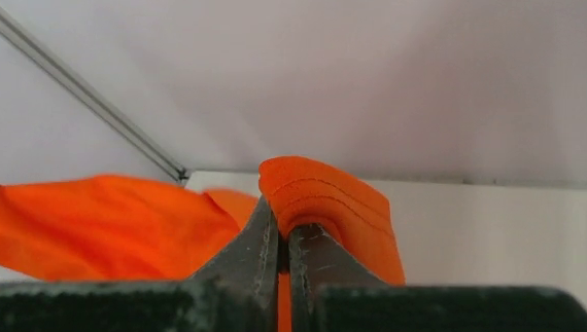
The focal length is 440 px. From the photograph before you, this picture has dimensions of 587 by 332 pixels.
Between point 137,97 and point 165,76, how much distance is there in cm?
12.6

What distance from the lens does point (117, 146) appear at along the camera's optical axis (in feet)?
3.145

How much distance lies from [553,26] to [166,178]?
87.0 centimetres

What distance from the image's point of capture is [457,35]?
0.483m

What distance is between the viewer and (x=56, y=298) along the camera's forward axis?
34 millimetres

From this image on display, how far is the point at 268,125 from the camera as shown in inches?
30.20

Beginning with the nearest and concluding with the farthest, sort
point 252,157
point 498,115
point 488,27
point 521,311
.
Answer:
point 521,311
point 488,27
point 498,115
point 252,157

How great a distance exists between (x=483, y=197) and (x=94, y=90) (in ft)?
2.431

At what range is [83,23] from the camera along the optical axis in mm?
682

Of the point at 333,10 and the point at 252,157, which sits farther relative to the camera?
the point at 252,157

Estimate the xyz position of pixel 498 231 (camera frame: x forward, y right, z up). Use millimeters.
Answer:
(643, 295, -94)

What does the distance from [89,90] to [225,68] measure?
1.191 ft

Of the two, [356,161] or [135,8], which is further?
[356,161]

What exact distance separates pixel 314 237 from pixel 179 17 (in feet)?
1.871

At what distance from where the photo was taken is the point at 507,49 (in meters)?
0.479

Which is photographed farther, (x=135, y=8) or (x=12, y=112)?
(x=12, y=112)

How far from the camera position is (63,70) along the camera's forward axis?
2.709ft

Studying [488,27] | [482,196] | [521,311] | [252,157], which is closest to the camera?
[521,311]

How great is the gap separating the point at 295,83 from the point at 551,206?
403 mm

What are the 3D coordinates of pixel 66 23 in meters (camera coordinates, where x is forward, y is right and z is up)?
(0.699, -0.368, 0.232)

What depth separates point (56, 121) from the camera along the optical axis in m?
0.840

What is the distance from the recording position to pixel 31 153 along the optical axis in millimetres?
803

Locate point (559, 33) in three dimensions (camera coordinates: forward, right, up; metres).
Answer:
(0.442, 0.268, 0.134)
